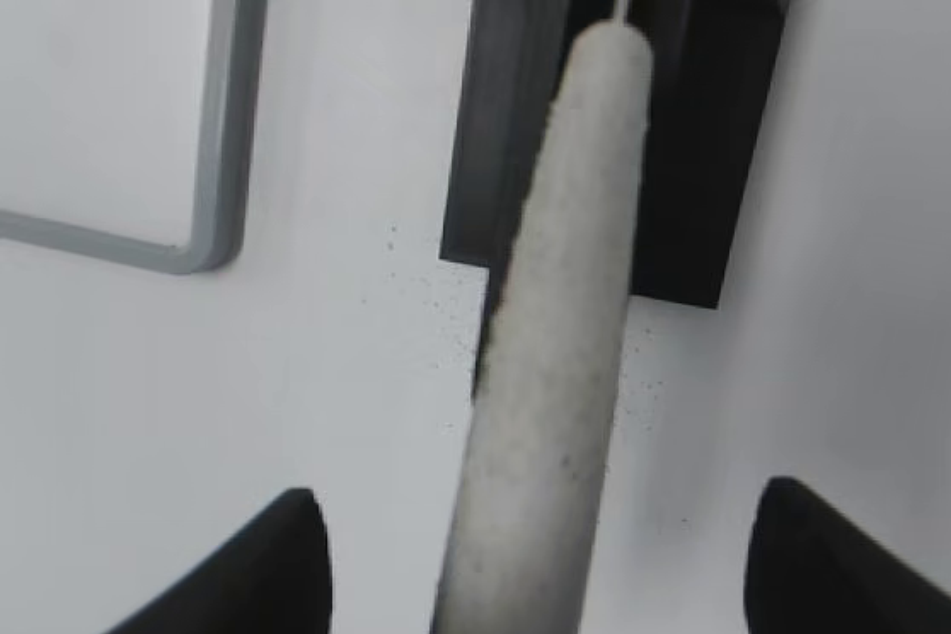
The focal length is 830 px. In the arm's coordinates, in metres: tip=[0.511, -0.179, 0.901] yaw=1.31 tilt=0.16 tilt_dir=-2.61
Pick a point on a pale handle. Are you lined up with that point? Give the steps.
Pale handle: pixel (546, 445)
Spot straight below the gripper: (541, 553)
Offset right in the picture ≈ 0.002 m
Offset up in the picture ≈ 0.024 m
Picture right, in the arm's axes = (cos(yaw), sin(yaw)) = (cos(1.31), sin(1.31)) = (0.258, 0.966)
Picture up, in the arm's axes = (-sin(yaw), cos(yaw)) = (-0.966, 0.258)
Move = offset right * picture right + offset up * picture up = 0.002 * (0.258, 0.966) + 0.024 * (-0.966, 0.258) = (-0.023, 0.008) m
Target = tip + move = (0.511, -0.179) + (-0.023, 0.008) = (0.488, -0.171) m
Length of the move = sqrt((-0.023)^2 + 0.008^2) = 0.024 m
Lined up (within 0.02 m)? 0.024 >= 0.02, so no
